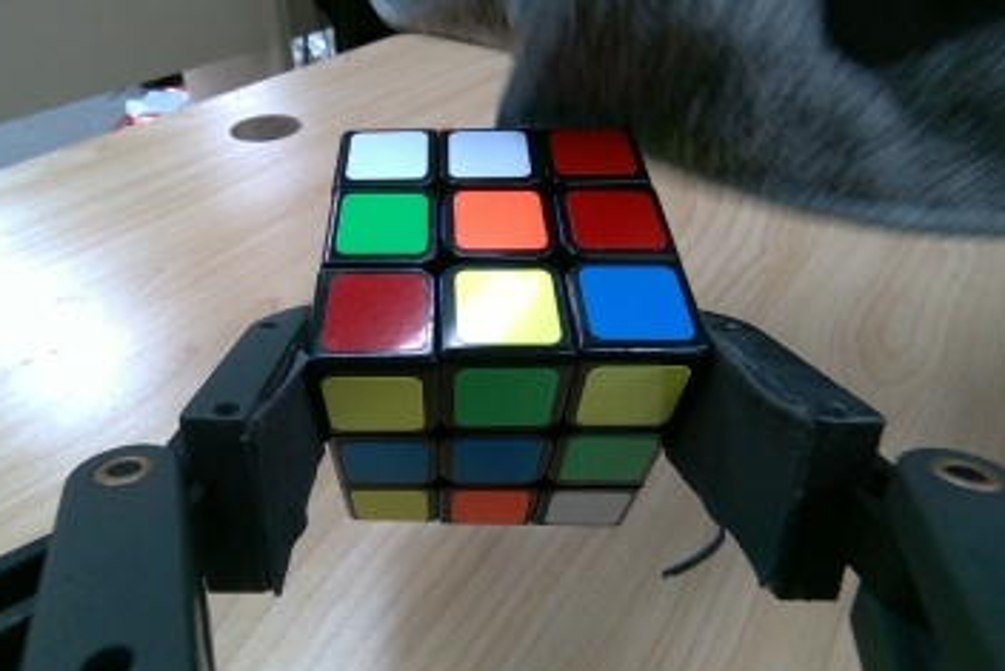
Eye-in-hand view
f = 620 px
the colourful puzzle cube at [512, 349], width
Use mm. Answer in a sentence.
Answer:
The colourful puzzle cube at [512, 349] measures 54 mm across.
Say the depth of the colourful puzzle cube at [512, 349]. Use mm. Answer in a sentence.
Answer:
Looking through the camera, the colourful puzzle cube at [512, 349] is about 85 mm away.
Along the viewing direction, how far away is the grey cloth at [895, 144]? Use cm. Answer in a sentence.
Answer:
The grey cloth at [895, 144] is at a depth of 12.5 cm.
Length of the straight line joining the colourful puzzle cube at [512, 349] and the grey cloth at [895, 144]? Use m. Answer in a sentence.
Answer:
Measured in 3D, the distance from the colourful puzzle cube at [512, 349] to the grey cloth at [895, 144] is 0.101 m.
